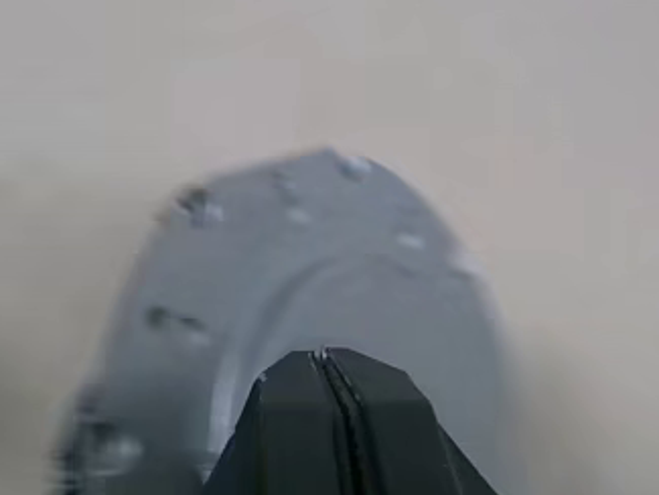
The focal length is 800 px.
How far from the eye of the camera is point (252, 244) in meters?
0.100

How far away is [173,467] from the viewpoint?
9.1cm

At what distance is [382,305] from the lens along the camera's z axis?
11.6 centimetres

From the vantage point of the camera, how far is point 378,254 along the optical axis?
0.116 m

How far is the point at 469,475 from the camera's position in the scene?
0.072m

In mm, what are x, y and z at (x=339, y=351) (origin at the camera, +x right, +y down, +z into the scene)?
(1, 11, 87)

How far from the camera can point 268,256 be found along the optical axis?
0.336 ft

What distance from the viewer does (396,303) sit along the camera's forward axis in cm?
11.8

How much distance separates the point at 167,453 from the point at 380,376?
1.03 inches

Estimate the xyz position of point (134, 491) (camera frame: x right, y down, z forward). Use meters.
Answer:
(-0.022, 0.028, 0.089)

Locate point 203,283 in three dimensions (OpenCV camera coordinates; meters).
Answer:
(-0.015, 0.004, 0.093)

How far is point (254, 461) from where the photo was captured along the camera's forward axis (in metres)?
0.068

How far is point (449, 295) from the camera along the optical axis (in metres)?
0.125
